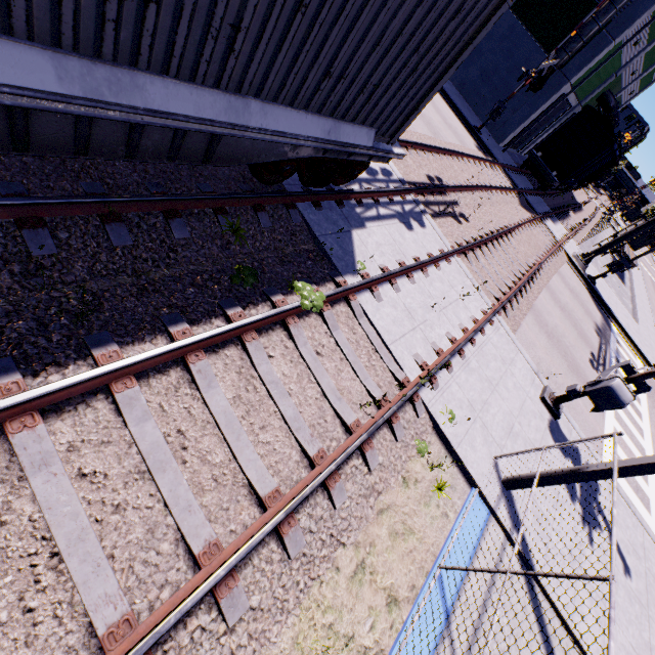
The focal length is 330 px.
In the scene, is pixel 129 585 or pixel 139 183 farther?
pixel 139 183

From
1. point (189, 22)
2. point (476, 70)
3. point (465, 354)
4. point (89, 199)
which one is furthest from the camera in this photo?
point (476, 70)

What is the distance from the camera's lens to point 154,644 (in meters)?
2.62

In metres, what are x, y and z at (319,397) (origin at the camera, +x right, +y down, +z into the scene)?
(-0.11, 1.00, 4.66)

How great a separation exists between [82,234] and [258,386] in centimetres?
270

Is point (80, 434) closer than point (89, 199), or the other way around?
point (80, 434)

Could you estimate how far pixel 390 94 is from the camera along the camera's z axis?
528 cm

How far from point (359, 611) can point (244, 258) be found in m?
4.85

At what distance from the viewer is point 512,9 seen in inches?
868

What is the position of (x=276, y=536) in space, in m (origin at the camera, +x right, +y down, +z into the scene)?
(-0.54, 2.23, 3.49)

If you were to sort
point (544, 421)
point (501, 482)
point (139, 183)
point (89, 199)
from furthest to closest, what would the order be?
1. point (544, 421)
2. point (501, 482)
3. point (139, 183)
4. point (89, 199)

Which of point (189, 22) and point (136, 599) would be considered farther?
point (189, 22)

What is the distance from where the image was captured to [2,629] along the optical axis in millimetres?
2240

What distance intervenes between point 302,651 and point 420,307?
5897 mm

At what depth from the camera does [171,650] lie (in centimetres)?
265

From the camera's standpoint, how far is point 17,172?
3.65m

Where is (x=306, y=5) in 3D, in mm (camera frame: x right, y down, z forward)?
(-210, -3229, 3285)

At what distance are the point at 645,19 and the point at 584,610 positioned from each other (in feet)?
102

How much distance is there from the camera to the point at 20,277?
329 centimetres

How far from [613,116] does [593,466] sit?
41.2 metres

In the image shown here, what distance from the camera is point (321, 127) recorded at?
4836mm

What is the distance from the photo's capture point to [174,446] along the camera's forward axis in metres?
3.34

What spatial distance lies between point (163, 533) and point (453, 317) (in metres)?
7.08
